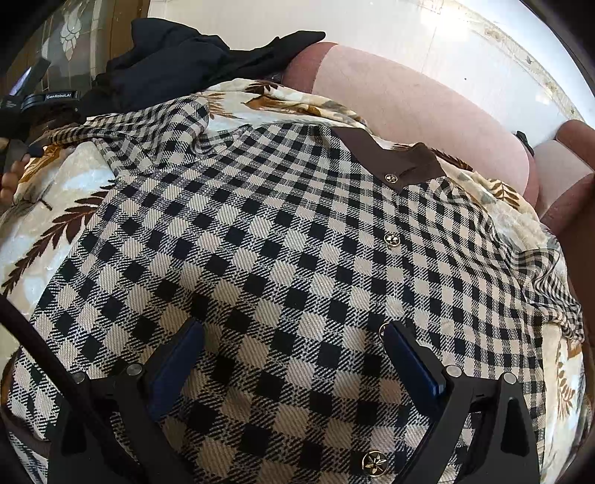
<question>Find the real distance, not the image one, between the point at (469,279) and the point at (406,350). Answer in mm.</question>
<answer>143 millimetres</answer>
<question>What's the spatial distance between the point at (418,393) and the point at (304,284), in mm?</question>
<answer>89 millimetres</answer>
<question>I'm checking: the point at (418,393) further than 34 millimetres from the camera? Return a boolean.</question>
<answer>true</answer>
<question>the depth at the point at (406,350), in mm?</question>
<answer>84 millimetres</answer>
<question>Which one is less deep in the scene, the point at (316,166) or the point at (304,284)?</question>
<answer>the point at (304,284)</answer>
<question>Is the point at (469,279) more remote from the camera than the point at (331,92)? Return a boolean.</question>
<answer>false</answer>
